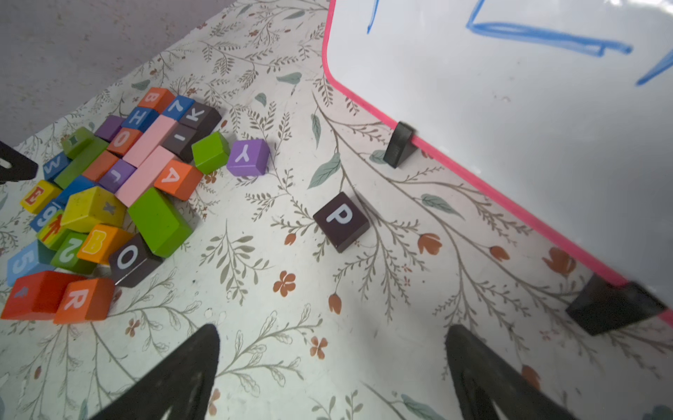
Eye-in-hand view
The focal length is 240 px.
Prompt: How much more distant from the viewpoint is the block at pixel 177,177 than the spot at pixel 208,315? Answer in inches. Digits only.
Response: 1.7

Prompt: Which one is more in the foreground, the spot at pixel 359,65 or the spot at pixel 353,383?
Response: spot at pixel 353,383

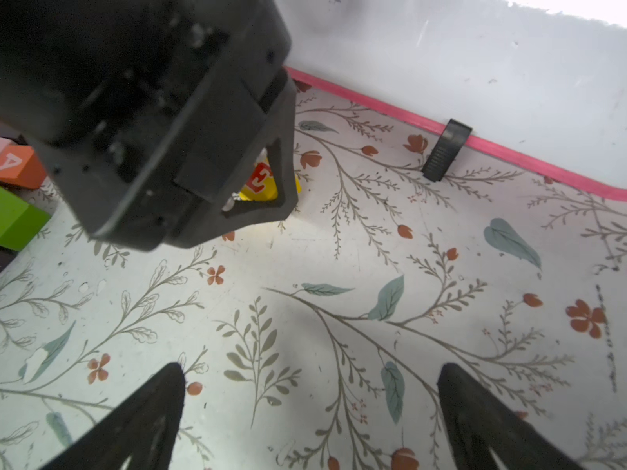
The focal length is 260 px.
Prompt: Which one is more in the foreground, the spot at pixel 467,62 or the spot at pixel 146,268?
Response: spot at pixel 467,62

